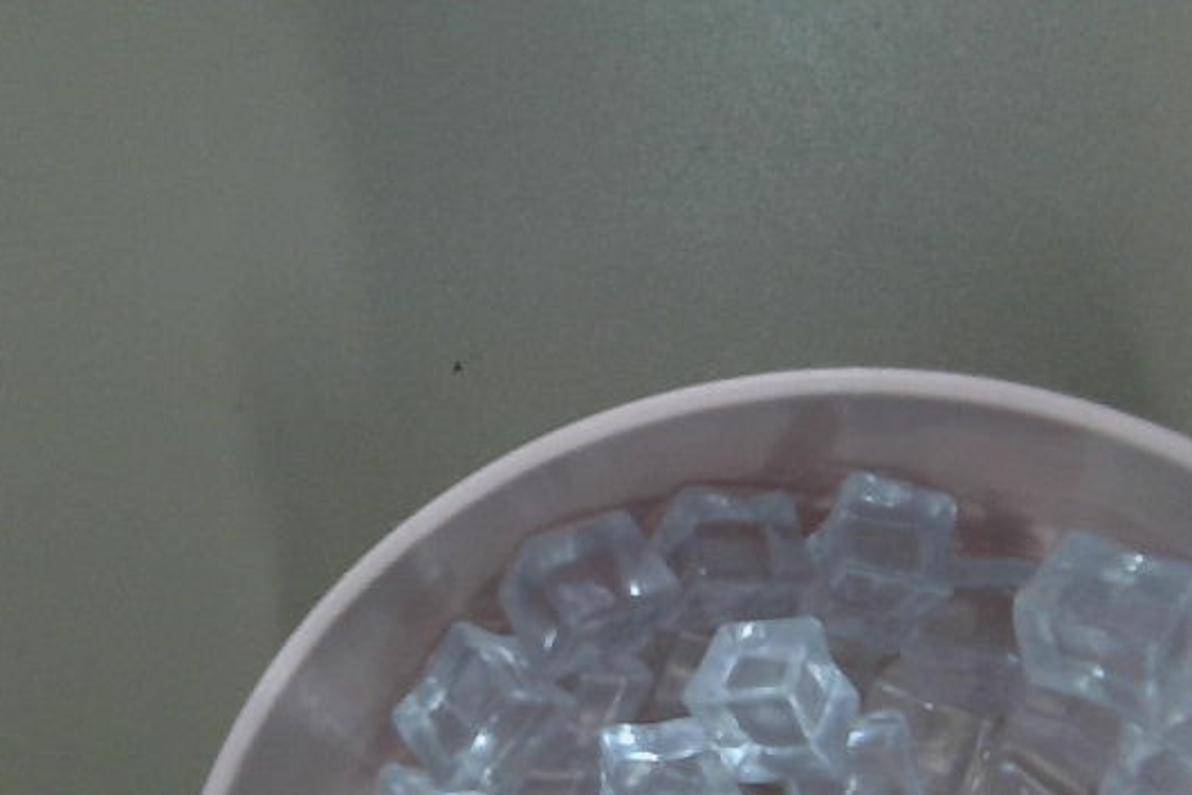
width check, the ice seen at column 771, row 695 vs 5 centimetres: is it wider
(Y/N)
Answer:
N
Who is nearer to the camera, the pink bowl or the ice seen at column 771, row 695?
Answer:
the pink bowl
